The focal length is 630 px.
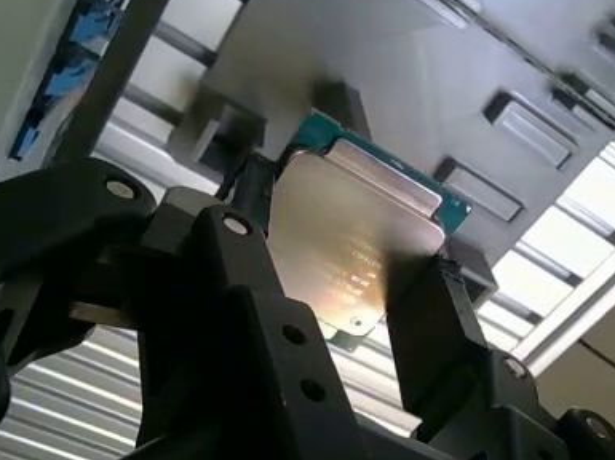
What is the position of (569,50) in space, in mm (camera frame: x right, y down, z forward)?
(142, -97, 342)

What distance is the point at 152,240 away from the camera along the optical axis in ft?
0.330

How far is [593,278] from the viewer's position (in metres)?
0.431

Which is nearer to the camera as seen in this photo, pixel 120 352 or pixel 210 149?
pixel 210 149

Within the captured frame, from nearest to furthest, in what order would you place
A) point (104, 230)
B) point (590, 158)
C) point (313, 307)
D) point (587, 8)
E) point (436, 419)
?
point (104, 230)
point (436, 419)
point (313, 307)
point (587, 8)
point (590, 158)

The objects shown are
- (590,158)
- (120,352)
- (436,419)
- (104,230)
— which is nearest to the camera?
(104,230)

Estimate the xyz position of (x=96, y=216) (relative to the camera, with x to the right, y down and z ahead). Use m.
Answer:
(-0.031, -0.002, 0.095)

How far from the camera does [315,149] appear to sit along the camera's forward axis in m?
0.136

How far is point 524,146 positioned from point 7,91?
28.5 centimetres

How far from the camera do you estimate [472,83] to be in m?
0.350

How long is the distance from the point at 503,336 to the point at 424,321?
345 mm

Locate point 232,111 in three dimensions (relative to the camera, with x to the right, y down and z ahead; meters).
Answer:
(-0.041, -0.064, 0.348)

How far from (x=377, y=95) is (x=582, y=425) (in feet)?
0.879

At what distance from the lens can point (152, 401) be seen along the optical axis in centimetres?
9.4

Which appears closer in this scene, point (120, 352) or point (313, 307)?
point (313, 307)

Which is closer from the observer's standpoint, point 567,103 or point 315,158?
point 315,158

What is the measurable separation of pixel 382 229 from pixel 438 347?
0.094 ft

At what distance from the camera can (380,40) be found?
13.27 inches

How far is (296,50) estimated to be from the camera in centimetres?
33.8

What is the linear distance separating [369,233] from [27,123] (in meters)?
0.124

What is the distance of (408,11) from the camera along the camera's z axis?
33.0cm

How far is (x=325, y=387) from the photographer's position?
7.9cm

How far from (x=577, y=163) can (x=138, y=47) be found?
0.844ft
